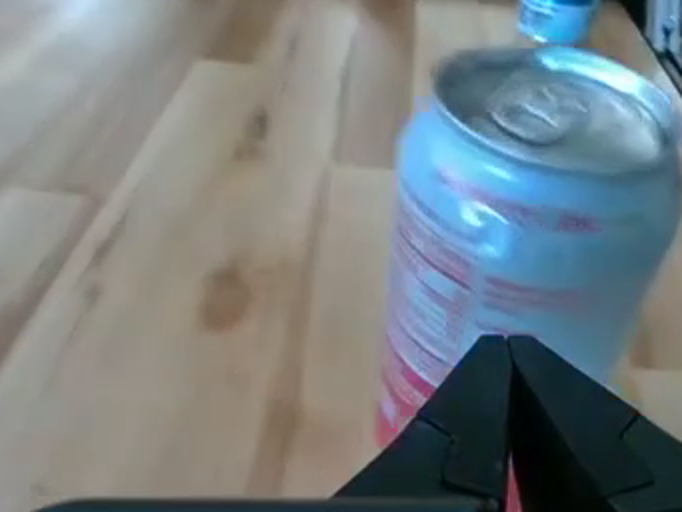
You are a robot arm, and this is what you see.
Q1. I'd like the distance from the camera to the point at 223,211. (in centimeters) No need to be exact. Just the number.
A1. 30

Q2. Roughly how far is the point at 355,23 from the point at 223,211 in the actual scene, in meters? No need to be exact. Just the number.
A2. 0.24

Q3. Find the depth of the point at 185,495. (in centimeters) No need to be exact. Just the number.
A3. 21

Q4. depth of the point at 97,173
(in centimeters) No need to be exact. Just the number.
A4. 32

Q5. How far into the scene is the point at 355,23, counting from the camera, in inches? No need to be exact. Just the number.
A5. 19

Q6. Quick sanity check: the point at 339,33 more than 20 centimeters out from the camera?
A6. yes

